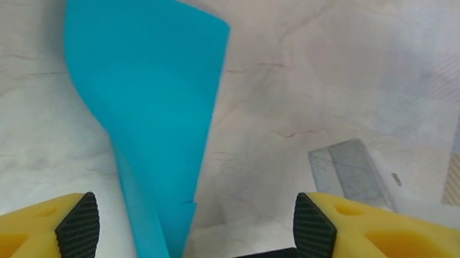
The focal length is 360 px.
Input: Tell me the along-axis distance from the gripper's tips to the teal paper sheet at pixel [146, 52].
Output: 8.8 cm
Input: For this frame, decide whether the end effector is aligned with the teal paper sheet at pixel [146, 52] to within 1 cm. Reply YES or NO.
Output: NO
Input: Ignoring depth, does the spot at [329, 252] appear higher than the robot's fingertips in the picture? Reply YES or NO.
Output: NO
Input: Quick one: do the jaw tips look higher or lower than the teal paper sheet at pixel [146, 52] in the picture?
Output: lower
